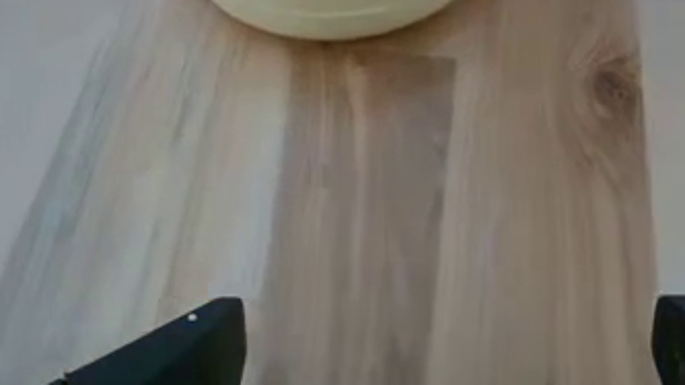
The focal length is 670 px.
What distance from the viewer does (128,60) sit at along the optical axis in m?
0.162

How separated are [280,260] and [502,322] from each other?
0.148ft

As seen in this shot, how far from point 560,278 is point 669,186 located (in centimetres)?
3.3

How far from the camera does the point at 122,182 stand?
0.146 meters

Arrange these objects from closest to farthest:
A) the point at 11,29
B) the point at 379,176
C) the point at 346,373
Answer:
the point at 346,373 < the point at 379,176 < the point at 11,29

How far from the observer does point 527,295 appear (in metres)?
0.126

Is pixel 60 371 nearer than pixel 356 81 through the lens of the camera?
Yes

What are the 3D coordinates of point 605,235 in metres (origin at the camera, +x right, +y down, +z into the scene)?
(0.053, 0.009, 0.131)

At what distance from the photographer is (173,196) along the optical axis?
0.469 feet

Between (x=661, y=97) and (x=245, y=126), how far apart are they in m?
0.094

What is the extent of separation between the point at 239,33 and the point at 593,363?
10.9 centimetres

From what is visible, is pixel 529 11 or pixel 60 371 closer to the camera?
pixel 60 371

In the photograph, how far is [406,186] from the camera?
5.51 inches

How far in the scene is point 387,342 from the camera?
124 millimetres

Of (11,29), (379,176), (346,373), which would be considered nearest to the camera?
(346,373)

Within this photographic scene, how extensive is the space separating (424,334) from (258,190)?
1.83 inches

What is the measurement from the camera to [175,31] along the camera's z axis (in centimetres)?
16.6

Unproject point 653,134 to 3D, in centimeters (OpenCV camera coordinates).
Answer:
(6.8, -1.3, 14.1)

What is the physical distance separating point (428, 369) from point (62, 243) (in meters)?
0.078

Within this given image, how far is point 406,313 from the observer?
0.126 metres

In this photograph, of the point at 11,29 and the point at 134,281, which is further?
the point at 11,29

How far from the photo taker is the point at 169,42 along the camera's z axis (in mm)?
164

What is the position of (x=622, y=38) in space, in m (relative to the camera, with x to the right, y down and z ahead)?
(0.067, -0.037, 0.155)
